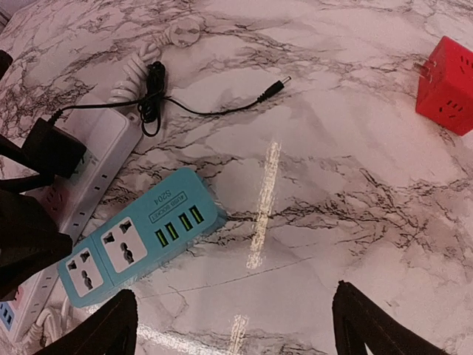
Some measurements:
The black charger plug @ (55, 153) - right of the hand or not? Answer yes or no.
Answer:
no
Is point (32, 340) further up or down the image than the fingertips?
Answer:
Point (32, 340) is further down in the image.
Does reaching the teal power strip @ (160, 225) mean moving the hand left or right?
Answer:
Left for the teal power strip @ (160, 225).
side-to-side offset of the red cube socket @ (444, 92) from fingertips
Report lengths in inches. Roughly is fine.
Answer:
7 in right, more or less.
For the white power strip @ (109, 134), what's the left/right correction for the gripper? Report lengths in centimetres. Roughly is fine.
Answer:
Around 11 cm left.
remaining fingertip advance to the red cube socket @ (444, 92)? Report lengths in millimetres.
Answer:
Still 100 mm.
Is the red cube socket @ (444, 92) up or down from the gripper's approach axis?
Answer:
Move the gripper up.
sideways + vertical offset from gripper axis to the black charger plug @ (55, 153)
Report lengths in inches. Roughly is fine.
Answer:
Move 6 in left and 1 in up.
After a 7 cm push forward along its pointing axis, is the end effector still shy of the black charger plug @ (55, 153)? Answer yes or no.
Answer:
yes
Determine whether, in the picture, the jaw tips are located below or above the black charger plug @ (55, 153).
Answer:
In the picture, the jaw tips are below the black charger plug @ (55, 153).
